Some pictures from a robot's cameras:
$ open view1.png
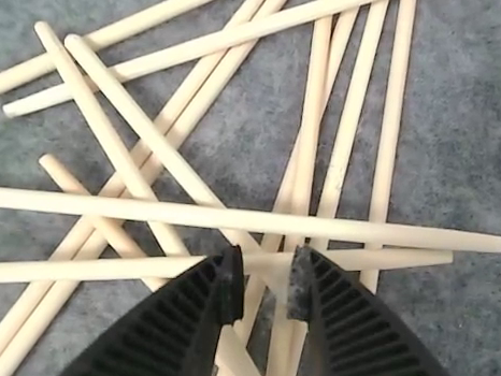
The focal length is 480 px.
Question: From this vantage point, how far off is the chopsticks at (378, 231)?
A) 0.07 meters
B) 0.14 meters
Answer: B

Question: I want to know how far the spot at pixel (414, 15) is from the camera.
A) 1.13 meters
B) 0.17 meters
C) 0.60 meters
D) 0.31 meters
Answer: B

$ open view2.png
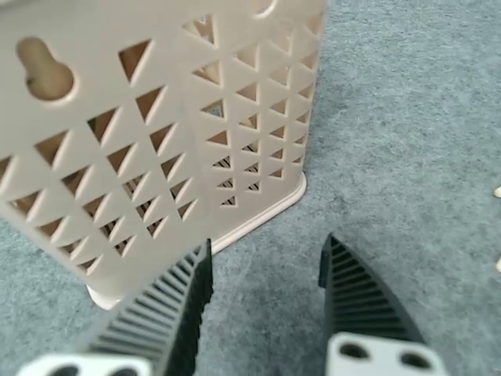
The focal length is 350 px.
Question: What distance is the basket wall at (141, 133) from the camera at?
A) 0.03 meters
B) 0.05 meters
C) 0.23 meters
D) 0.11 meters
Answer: D

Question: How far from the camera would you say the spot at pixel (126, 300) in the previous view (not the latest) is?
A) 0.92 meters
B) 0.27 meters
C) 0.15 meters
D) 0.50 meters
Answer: C

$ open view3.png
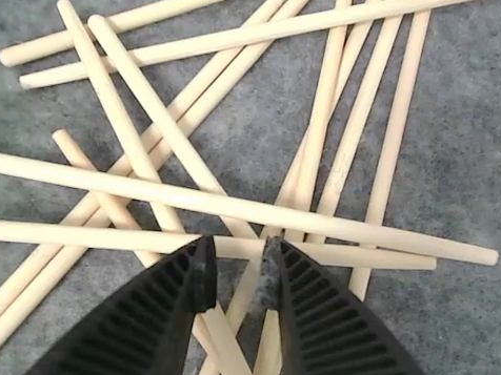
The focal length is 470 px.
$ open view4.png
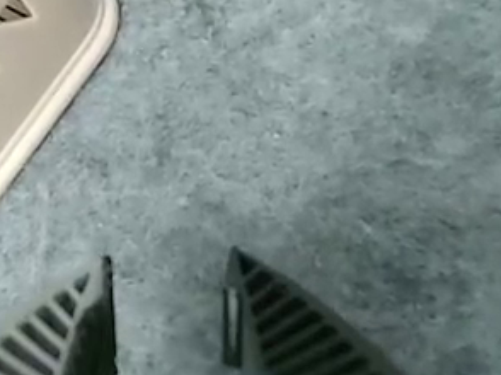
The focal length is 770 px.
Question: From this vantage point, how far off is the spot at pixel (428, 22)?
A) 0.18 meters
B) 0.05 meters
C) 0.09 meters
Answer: A

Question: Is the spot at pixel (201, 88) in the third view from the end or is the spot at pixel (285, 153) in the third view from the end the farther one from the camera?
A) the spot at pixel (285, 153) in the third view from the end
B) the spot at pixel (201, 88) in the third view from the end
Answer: A

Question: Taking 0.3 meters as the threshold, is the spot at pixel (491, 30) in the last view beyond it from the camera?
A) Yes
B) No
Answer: B

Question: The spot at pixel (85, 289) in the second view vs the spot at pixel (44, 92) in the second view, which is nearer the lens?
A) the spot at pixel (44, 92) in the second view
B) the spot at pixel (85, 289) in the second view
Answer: A

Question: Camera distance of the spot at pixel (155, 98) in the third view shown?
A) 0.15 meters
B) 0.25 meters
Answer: A

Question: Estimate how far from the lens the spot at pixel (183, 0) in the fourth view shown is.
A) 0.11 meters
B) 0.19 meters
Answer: B

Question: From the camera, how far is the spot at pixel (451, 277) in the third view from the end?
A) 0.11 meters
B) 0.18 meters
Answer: B

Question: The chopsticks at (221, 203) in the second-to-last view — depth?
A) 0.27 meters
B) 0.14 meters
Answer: B

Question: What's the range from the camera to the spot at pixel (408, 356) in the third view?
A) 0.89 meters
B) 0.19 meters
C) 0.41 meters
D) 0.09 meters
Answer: D

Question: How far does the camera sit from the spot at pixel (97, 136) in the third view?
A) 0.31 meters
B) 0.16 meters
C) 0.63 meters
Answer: B

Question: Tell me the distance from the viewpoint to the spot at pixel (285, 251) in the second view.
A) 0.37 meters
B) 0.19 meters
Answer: B

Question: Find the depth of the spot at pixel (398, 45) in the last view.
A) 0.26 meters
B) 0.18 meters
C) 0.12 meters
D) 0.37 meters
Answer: B

